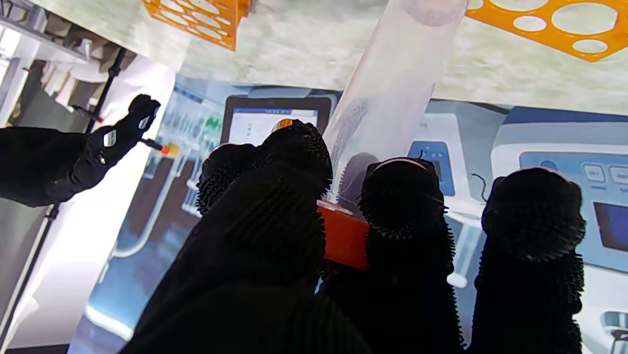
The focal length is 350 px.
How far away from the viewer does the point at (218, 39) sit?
approximately 418 millimeters

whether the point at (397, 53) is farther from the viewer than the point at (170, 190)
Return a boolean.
false

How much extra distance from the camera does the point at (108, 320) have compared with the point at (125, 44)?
approximately 183 millimeters

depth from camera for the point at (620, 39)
approximately 179 millimeters

